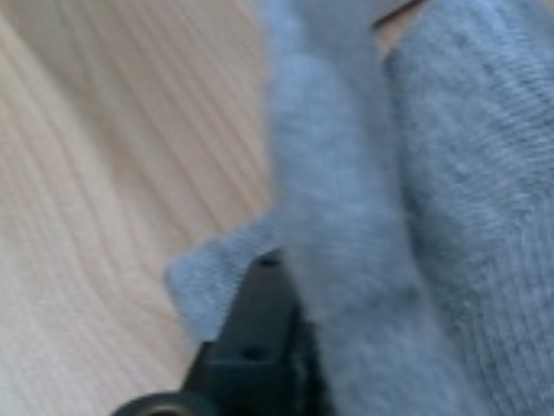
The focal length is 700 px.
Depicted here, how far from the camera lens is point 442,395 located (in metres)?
0.062

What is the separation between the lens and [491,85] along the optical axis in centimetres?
7.5

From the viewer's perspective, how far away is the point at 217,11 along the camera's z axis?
16.1cm

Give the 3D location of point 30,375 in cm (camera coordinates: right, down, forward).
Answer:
(-4.2, 2.9, 12.5)

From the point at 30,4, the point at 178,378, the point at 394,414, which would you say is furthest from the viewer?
the point at 30,4

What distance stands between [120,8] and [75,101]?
0.027m

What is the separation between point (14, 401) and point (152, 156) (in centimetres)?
5.2

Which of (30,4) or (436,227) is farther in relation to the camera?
(30,4)

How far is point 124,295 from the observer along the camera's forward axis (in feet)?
0.423

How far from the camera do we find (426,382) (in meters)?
0.062

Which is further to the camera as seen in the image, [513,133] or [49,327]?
[49,327]

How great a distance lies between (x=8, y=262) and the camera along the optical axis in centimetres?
13.8

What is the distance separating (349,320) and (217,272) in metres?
0.040

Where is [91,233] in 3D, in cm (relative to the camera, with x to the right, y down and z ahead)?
(-3.4, 0.5, 13.8)

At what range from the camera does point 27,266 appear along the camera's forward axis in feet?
0.449

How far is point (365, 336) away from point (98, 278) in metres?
0.079

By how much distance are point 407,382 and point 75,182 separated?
0.099 metres

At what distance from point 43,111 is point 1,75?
0.054ft

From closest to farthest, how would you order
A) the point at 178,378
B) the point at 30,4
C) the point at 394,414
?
the point at 394,414 → the point at 178,378 → the point at 30,4

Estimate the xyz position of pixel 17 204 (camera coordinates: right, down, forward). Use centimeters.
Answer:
(-5.0, 0.0, 14.5)

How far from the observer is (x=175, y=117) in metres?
0.148

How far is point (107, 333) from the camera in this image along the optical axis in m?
0.126

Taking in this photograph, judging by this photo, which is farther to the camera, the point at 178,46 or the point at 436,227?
the point at 178,46
